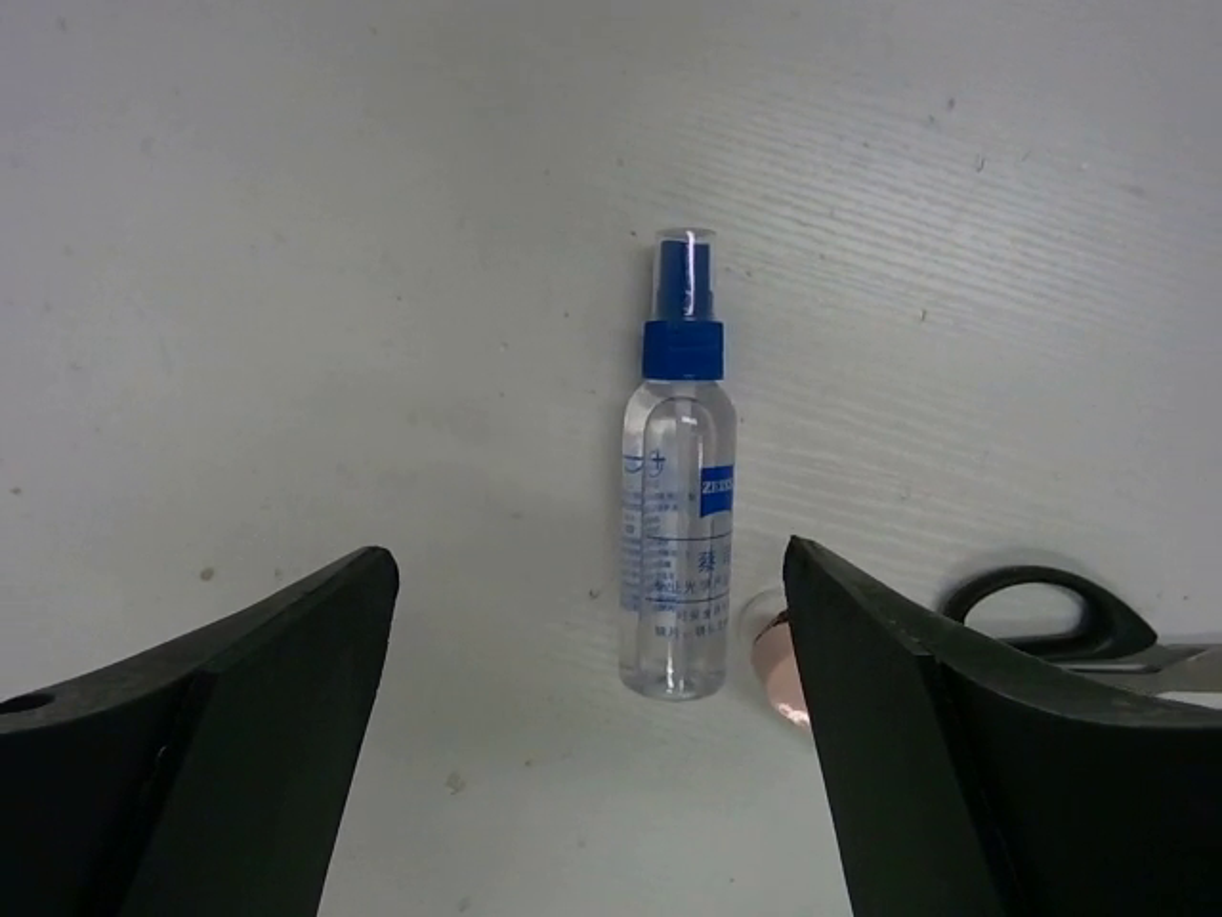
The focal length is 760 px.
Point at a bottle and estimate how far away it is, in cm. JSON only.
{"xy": [680, 425], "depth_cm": 20.5}
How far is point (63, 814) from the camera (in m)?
0.061
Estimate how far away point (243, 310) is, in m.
0.234
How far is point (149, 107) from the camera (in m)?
0.226
